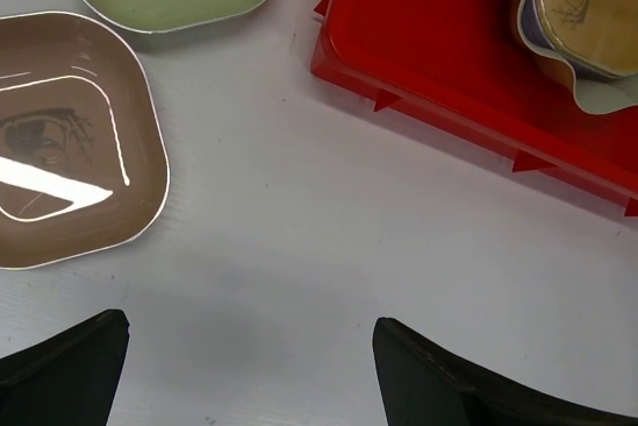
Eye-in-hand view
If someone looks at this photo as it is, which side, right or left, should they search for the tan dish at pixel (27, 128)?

left

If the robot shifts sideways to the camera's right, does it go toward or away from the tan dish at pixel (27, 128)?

away from

